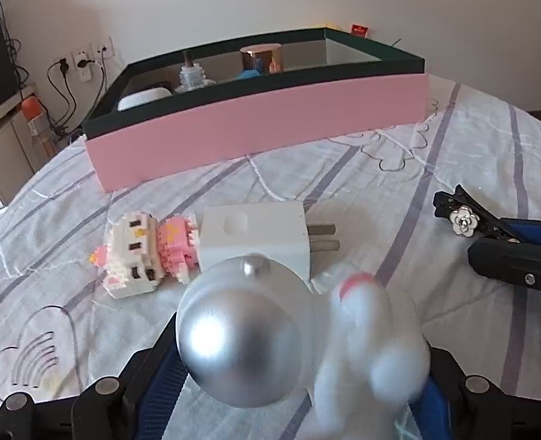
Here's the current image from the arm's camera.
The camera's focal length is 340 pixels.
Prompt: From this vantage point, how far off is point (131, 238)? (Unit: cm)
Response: Around 15.6 cm.

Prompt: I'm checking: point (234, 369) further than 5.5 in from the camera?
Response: No

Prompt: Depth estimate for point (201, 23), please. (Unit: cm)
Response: I'd estimate 114.9 cm.

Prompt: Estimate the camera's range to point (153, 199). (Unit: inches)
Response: Point (153, 199) sits about 8.8 in away.

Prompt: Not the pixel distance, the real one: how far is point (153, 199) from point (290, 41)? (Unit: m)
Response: Somewhere around 0.326 m.

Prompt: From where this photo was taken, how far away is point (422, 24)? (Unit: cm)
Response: Roughly 135.1 cm from the viewpoint.

